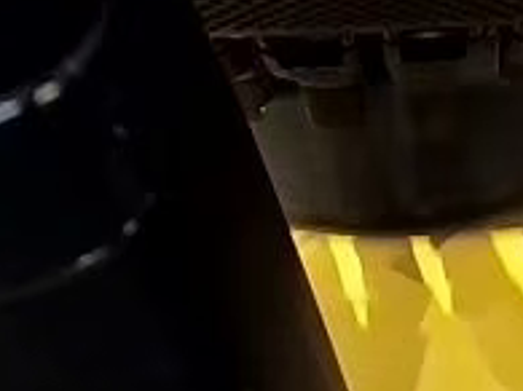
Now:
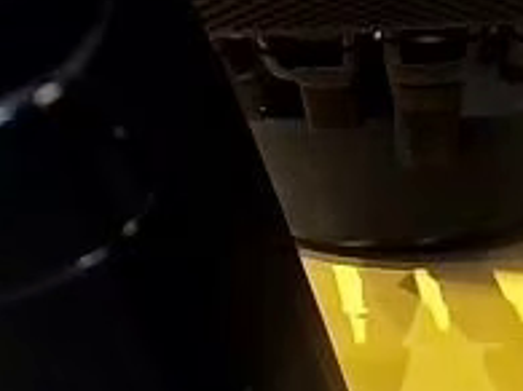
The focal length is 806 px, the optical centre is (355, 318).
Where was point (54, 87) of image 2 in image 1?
on the gripper
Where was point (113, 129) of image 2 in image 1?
on the gripper
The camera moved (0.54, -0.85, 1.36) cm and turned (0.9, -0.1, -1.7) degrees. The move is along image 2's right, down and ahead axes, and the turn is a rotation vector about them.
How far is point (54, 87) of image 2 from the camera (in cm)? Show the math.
Same point in image 1: it moves with the camera, so can't triangulate
Depth ~ 5.6 cm
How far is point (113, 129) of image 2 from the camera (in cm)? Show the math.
Same point in image 1: it moves with the camera, so can't triangulate
Depth ~ 5.9 cm
